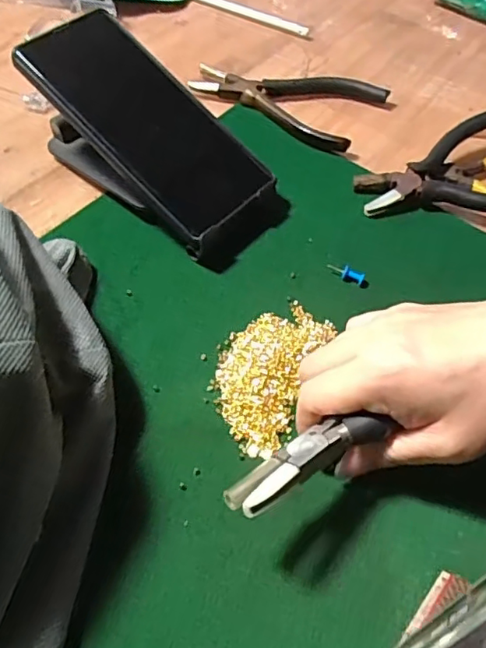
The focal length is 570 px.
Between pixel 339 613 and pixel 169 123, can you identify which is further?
pixel 169 123

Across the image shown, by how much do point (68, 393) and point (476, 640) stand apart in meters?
0.197

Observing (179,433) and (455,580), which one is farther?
(179,433)

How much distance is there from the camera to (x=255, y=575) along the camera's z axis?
0.250m

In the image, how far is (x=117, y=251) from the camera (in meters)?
0.346

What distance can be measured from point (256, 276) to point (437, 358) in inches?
5.42

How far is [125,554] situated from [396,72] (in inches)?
16.10

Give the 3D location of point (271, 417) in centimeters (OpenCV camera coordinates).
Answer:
(1.4, 4.6, 28.6)

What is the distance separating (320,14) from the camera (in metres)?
0.519

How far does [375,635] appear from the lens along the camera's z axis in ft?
0.784

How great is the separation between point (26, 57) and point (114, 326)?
0.561 ft

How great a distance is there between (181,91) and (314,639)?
31.1 cm

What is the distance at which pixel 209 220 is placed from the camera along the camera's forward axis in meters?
0.331

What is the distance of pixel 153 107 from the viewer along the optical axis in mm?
350

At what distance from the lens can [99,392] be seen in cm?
26.1

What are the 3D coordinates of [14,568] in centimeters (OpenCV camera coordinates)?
(-8.7, 9.3, 22.2)

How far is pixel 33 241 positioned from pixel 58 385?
0.248ft

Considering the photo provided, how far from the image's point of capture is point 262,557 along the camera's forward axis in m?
0.254

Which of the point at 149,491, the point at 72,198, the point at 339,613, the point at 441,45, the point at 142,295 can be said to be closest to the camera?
the point at 339,613

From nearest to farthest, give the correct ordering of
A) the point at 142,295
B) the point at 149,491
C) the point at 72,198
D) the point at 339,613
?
the point at 339,613 < the point at 149,491 < the point at 142,295 < the point at 72,198

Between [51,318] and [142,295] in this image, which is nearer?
[51,318]

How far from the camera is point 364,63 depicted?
1.527ft

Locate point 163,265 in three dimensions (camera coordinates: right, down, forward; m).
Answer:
(-0.048, -0.035, 0.340)
